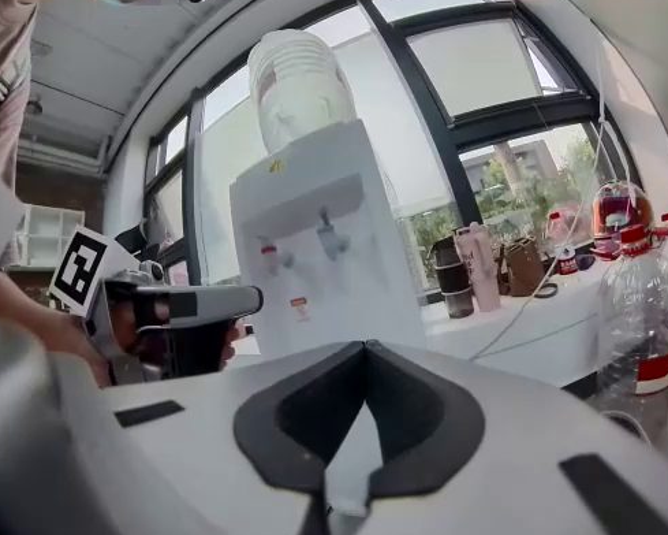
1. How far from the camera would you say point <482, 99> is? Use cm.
64.8 centimeters
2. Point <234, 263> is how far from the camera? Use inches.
50.8 inches
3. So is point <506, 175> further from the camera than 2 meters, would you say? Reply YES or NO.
NO
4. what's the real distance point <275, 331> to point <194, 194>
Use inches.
60.8 inches
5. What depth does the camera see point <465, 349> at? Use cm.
46.2 centimeters
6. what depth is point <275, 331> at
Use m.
0.383 meters
